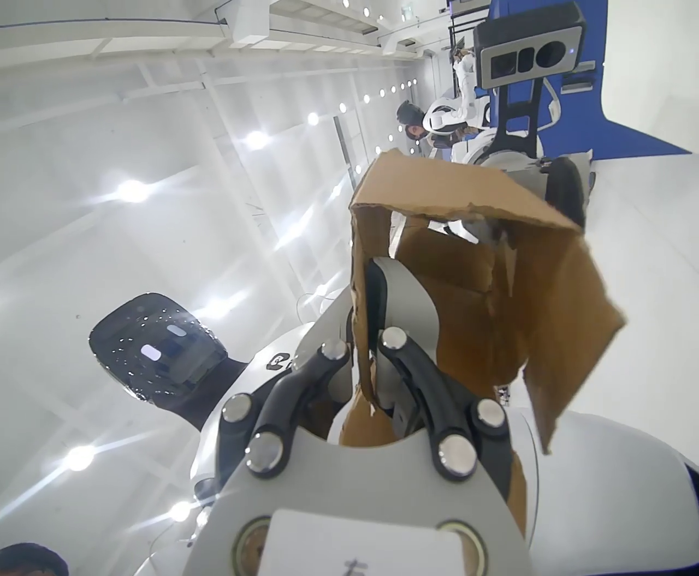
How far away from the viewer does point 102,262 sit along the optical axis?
272.5cm

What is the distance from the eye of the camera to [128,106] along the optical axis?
2917mm

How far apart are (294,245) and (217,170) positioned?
1724 mm

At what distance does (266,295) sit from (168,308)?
4022 millimetres

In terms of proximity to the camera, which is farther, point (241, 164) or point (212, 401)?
point (241, 164)

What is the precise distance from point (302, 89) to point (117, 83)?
323.5cm

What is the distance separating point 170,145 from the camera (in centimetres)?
329.5

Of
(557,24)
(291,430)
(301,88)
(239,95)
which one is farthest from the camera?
(301,88)

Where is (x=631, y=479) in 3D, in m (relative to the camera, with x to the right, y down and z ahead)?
(0.298, 0.229, 0.270)

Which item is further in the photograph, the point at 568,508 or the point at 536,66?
the point at 568,508

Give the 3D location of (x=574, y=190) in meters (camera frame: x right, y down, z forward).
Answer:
(0.139, -0.057, 0.173)

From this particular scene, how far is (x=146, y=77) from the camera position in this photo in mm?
3015

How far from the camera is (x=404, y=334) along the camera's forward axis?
8.9cm

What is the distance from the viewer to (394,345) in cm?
8.6

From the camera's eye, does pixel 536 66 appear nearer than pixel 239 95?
Yes

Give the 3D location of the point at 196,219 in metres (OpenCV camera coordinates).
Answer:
(-2.342, -0.799, 3.536)

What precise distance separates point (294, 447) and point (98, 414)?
405.9 cm

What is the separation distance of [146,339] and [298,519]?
506 millimetres

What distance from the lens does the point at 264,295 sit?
4253 mm

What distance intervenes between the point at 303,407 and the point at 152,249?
4052 mm

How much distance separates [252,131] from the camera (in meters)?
4.262

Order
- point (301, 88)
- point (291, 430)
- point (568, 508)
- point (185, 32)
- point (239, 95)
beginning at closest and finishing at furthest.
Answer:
point (291, 430), point (568, 508), point (185, 32), point (239, 95), point (301, 88)

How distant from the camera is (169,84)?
128.51 inches
